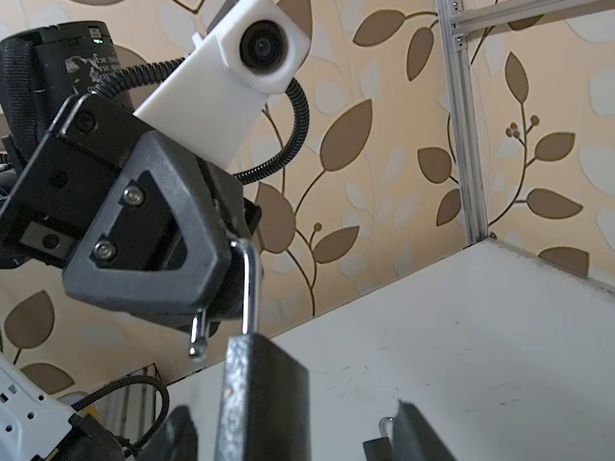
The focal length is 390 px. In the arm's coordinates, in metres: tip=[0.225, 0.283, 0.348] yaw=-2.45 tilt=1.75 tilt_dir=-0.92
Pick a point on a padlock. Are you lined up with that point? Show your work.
Padlock: at (262, 426)
Spot straight below the gripper: (291, 426)
Error right in the image ≈ -0.002 m
Error up in the image ≈ -0.012 m
Image right, in the arm's axes = (cos(yaw), sin(yaw)) = (cos(-2.45), sin(-2.45)) = (-0.770, -0.638)
Image up, in the arm's axes = (-sin(yaw), cos(yaw)) = (0.638, -0.770)
Move = error right × image right + error up × image up = -0.002 × (-0.770, -0.638) + (-0.012) × (0.638, -0.770) = (-0.006, 0.011) m
Goal = tip + move = (0.225, 0.283) + (-0.006, 0.011) = (0.219, 0.294) m
Distance to move = √((-0.006)² + 0.011²) = 0.013 m
Lined up (within 0.02 m)? 0.013 < 0.02, so yes
